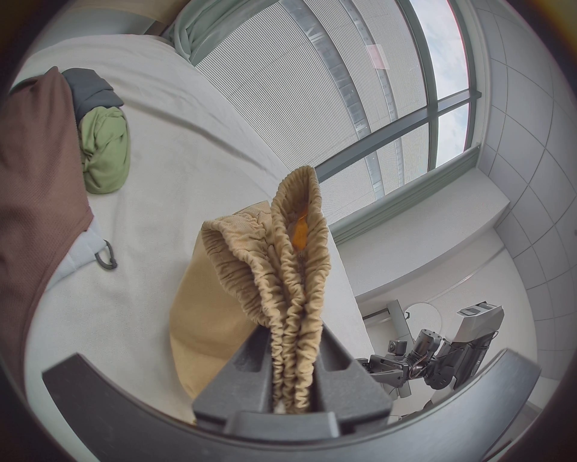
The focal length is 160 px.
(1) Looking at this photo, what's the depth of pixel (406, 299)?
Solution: 73.2 in
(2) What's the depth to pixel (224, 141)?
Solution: 17.4 in
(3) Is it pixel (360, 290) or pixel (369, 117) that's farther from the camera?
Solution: Pixel (360, 290)
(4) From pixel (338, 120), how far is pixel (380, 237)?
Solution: 58.9 in
